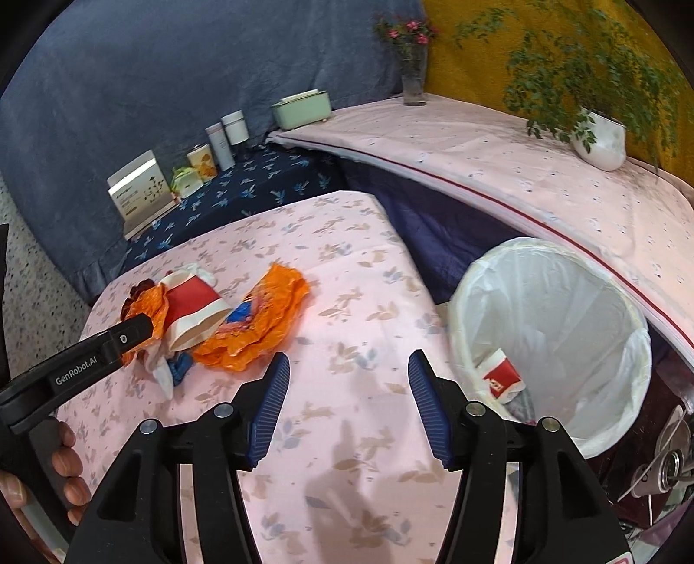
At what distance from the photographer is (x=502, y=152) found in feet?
1.457

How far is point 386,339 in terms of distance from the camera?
249mm

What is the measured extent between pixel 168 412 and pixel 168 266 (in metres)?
0.304

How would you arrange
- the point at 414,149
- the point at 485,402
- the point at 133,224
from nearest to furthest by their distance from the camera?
the point at 485,402 < the point at 414,149 < the point at 133,224

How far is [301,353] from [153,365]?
17.6 centimetres

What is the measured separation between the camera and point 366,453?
0.183 m

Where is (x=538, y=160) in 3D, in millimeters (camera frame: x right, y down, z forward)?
(394, -272, 405)

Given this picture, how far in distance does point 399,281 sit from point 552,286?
0.748ft

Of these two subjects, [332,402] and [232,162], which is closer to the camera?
[332,402]

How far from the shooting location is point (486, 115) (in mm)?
696

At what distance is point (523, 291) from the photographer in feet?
1.051

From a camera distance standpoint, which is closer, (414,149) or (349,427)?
(349,427)

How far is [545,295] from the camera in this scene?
30.9 cm

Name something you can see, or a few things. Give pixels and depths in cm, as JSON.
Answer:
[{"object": "white-lined bin", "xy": [560, 321], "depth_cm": 30.7}]

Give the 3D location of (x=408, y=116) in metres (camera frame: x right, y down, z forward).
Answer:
(0.194, -0.565, 0.720)

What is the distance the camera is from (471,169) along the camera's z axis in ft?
1.211

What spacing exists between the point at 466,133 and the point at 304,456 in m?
0.715

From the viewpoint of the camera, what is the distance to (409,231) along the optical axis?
2.568 ft
